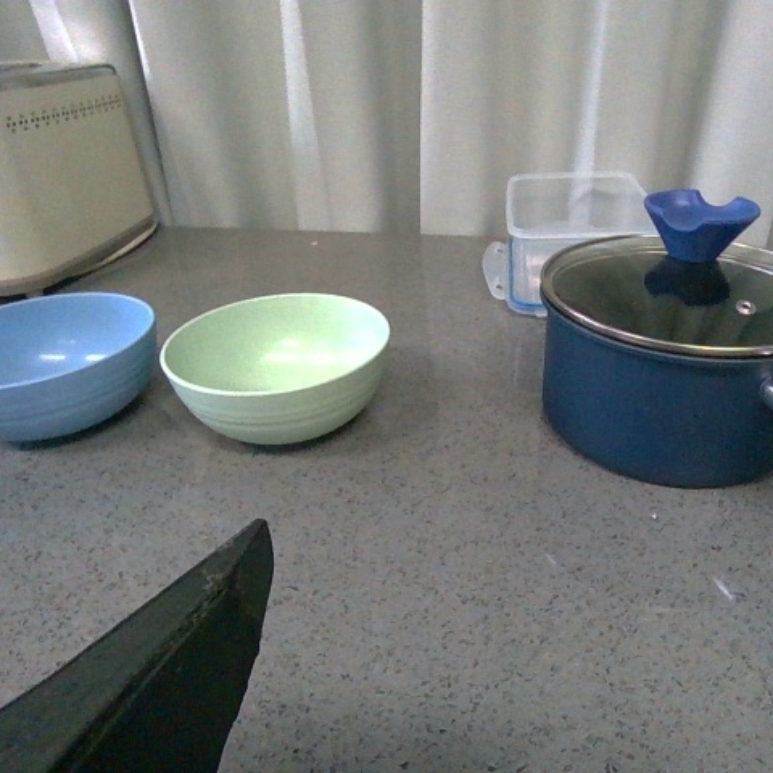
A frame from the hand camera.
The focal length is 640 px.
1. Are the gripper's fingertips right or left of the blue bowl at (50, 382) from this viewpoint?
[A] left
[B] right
B
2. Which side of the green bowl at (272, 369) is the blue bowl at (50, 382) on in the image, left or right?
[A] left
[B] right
A
